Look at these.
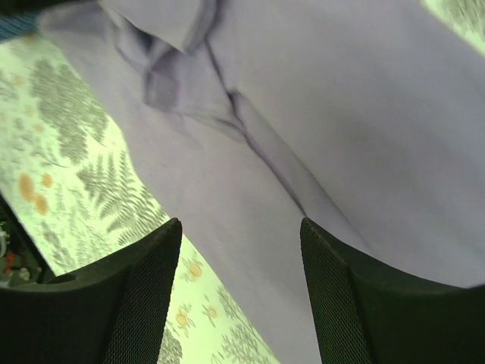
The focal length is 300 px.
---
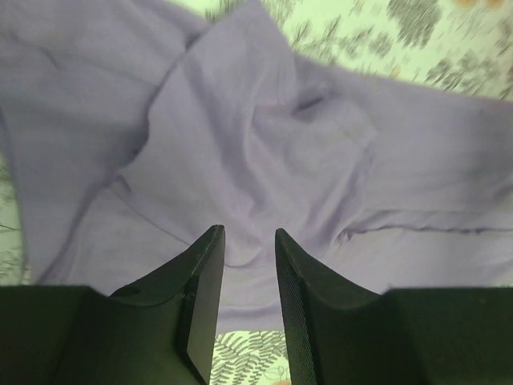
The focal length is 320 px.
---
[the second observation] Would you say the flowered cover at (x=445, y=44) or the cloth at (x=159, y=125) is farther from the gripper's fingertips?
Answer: The flowered cover.
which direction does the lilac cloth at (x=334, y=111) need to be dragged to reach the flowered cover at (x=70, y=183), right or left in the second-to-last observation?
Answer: Left.
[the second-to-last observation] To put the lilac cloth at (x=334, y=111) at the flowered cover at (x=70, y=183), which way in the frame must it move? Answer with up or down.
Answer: Down.
